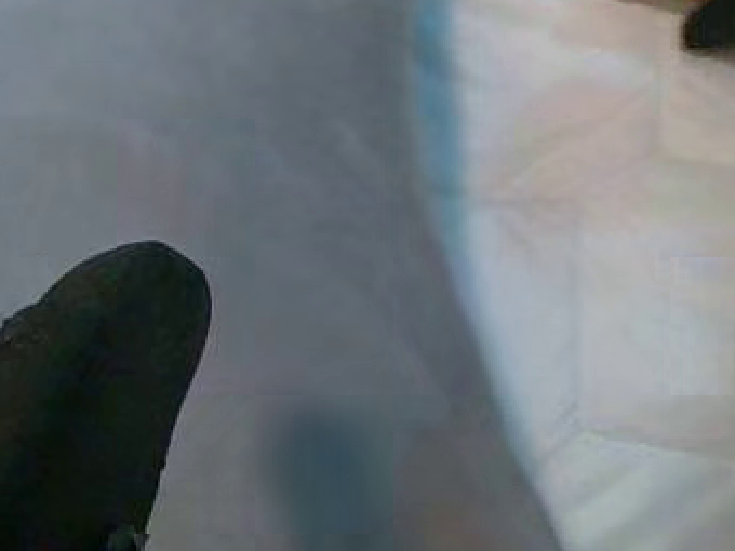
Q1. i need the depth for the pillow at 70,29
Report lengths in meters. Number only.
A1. 0.178

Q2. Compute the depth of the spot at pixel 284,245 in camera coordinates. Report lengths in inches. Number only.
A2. 6.8

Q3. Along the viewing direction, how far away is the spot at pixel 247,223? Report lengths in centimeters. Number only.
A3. 17.1

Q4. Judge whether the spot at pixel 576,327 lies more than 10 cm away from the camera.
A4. yep

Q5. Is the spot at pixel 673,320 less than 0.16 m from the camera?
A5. nope

